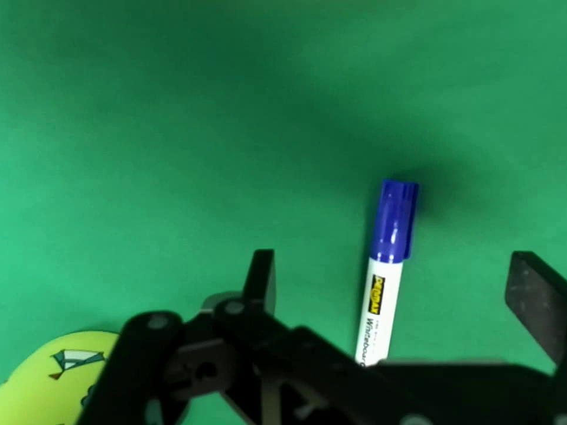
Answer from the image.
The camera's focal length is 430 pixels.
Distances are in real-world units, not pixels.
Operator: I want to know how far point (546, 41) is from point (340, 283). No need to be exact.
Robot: 15 cm.
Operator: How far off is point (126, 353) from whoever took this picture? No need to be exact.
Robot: 10 cm.
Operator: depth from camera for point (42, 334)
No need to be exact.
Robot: 22 cm.
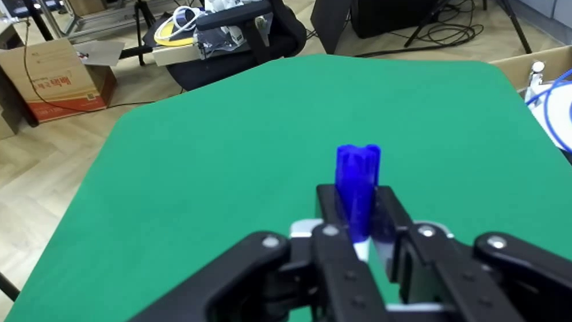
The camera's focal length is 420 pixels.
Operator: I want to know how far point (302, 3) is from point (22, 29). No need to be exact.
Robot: 212 cm.
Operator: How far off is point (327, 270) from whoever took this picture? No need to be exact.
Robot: 10 cm.
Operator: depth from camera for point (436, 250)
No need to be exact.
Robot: 12 cm.
